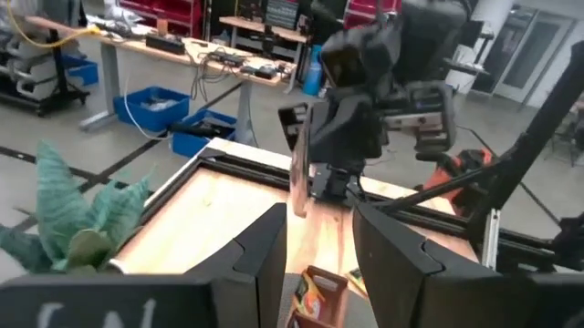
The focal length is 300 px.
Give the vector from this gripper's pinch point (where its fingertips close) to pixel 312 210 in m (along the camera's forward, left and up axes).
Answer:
(0.616, -0.034, -0.090)

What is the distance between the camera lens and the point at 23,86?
2.330 m

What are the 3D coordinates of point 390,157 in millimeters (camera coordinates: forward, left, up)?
(3156, -1023, 102)

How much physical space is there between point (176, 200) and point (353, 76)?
0.515 meters

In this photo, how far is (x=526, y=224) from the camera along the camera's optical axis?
253.7 centimetres

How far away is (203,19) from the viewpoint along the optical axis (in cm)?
441.9

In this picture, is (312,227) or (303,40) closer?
(312,227)

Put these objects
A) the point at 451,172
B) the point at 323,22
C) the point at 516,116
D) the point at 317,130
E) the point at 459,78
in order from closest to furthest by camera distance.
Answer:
the point at 317,130
the point at 451,172
the point at 459,78
the point at 323,22
the point at 516,116

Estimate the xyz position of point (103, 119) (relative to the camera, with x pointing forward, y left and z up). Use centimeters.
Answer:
(252.8, 164.8, 40.5)

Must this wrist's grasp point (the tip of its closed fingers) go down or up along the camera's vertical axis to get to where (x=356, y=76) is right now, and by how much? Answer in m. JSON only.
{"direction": "up", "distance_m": 0.105}

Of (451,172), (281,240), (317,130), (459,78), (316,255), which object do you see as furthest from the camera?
(459,78)

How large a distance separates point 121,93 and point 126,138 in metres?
0.517

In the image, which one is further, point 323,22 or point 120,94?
point 323,22

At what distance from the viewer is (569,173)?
379.8 cm

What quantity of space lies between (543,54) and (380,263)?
19.453 feet

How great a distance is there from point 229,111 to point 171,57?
4.513 feet

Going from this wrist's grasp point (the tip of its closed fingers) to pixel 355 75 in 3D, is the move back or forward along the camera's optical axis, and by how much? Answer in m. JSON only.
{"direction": "forward", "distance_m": 0.169}

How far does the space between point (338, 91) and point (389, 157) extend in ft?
9.918

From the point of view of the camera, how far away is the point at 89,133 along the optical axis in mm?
2373

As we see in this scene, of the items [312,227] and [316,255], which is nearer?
[316,255]

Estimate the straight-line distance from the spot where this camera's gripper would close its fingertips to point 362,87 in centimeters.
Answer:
20.4

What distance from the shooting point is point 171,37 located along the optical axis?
2.114 meters

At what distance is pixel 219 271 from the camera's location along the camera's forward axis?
60 mm

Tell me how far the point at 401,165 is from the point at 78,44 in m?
3.292

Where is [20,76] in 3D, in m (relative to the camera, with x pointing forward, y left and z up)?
(2.252, 2.109, 0.691)

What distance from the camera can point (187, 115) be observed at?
282.8cm

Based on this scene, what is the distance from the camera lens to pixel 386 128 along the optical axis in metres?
0.266
